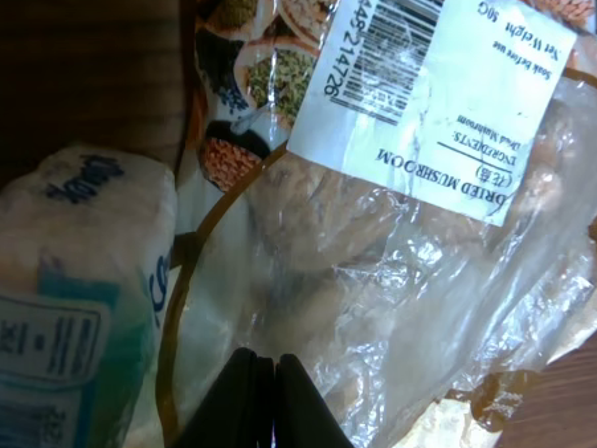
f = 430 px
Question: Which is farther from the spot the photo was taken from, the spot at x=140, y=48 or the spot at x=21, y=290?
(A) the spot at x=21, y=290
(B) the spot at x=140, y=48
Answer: (B) the spot at x=140, y=48

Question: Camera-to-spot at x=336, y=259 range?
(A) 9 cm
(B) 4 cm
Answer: (A) 9 cm

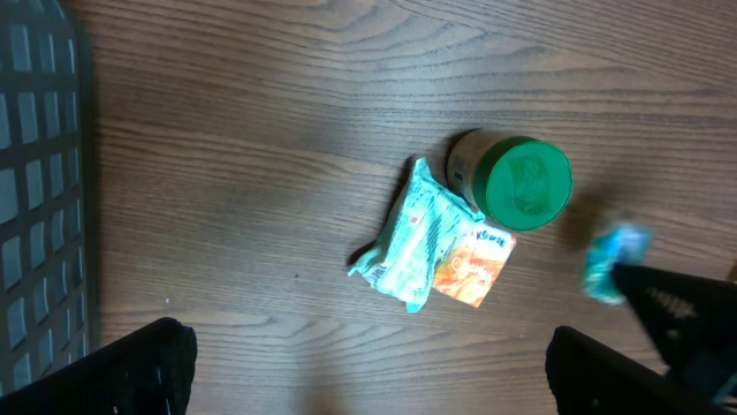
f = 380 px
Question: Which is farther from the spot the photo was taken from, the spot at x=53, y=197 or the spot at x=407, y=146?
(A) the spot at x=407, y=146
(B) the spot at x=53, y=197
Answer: (A) the spot at x=407, y=146

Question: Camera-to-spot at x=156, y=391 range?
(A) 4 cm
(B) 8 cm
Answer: (B) 8 cm

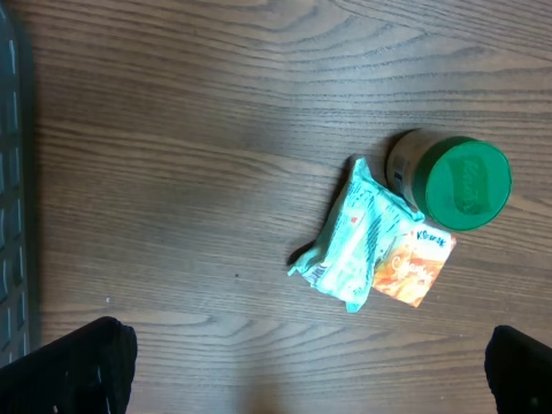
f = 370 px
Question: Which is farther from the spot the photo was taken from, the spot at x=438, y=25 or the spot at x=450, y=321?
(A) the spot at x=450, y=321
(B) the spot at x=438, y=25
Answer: (A) the spot at x=450, y=321

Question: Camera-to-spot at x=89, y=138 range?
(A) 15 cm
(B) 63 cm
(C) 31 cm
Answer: (C) 31 cm

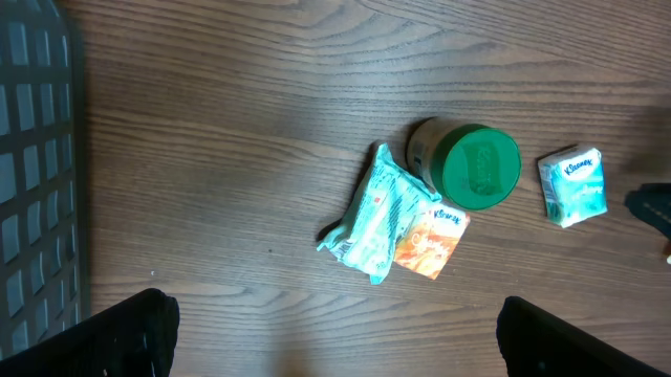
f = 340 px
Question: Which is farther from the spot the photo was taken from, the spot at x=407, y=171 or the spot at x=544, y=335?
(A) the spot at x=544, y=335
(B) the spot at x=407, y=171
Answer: (B) the spot at x=407, y=171

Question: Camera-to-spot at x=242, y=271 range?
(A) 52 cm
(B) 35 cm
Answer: (B) 35 cm

